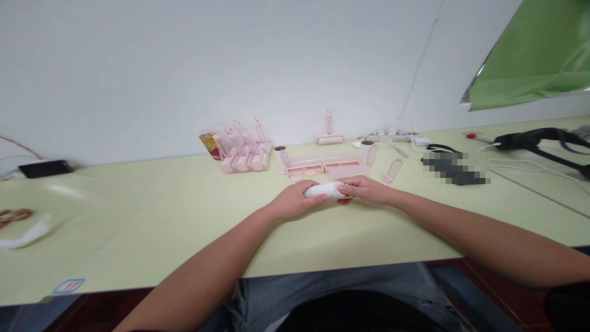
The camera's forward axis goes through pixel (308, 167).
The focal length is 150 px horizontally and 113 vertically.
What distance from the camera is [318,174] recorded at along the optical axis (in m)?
0.491

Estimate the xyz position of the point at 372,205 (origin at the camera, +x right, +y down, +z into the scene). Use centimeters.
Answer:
(15.3, 11.9, 35.6)

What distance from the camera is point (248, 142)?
51.9 centimetres

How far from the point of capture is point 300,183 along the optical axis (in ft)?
1.108

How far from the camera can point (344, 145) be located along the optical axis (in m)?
0.649

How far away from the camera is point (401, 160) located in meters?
0.375

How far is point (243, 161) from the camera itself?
0.532 meters

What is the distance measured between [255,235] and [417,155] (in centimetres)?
59.9

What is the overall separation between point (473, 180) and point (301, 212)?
0.466 metres

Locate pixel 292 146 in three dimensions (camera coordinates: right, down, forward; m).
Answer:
(-0.071, -0.130, 0.696)

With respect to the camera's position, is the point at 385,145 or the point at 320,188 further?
the point at 385,145

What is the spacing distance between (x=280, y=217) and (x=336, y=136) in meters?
0.535

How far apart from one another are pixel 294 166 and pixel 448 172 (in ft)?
1.513

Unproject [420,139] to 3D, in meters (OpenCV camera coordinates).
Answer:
(0.460, -0.151, 0.609)

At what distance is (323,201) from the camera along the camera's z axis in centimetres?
29.3

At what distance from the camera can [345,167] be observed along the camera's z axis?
0.505 meters

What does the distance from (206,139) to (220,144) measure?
128 millimetres

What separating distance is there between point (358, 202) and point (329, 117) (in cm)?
45.6

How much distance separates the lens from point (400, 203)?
0.283m
